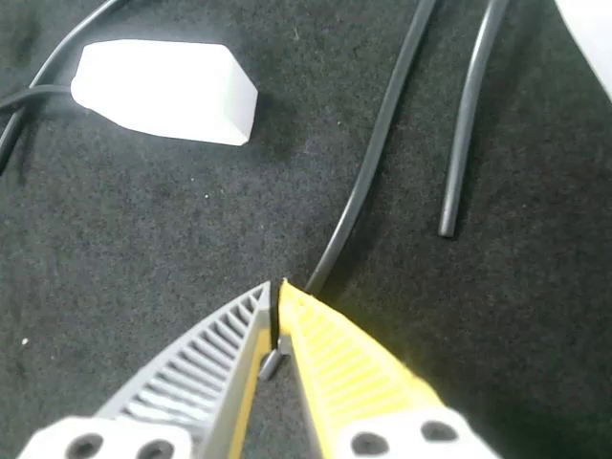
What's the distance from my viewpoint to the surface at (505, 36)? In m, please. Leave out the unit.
0.129

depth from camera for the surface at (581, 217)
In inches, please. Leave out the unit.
4.7

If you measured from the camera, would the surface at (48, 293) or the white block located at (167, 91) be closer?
white block located at (167, 91)

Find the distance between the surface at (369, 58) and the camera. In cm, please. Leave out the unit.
13.7

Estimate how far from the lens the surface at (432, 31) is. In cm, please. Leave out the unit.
13.4

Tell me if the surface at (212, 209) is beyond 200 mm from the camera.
No

